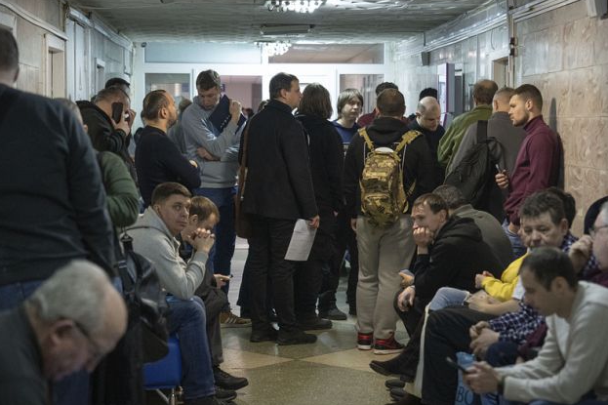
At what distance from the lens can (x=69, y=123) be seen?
2.87 m

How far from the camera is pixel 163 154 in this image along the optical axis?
215 inches

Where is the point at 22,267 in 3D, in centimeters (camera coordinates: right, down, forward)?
(-80, 19, 278)

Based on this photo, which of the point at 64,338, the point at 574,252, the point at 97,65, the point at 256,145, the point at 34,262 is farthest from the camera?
the point at 97,65

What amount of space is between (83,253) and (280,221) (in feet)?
10.4

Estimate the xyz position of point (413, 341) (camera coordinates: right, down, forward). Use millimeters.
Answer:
(528, 670, 4767)

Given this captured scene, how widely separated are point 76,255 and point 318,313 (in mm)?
4446

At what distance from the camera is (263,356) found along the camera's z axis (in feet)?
19.4

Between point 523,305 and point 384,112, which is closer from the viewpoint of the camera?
point 523,305

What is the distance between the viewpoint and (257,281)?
20.1ft

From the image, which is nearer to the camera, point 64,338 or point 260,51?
point 64,338

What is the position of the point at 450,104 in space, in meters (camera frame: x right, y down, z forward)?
(1.60, -1.06, 10.80)

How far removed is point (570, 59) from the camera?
6.94 meters

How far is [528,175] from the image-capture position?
6.34m

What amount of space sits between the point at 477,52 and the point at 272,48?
5.35 metres

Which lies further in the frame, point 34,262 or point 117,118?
point 117,118

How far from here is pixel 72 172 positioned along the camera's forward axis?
2881 millimetres

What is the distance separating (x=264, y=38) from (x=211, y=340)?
8.97 m

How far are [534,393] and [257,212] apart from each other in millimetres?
3112

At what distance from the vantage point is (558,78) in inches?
283

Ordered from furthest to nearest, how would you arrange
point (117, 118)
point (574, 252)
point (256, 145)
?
point (256, 145) → point (117, 118) → point (574, 252)

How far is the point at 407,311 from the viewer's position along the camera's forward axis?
522 centimetres

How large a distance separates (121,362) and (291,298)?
2.92 meters
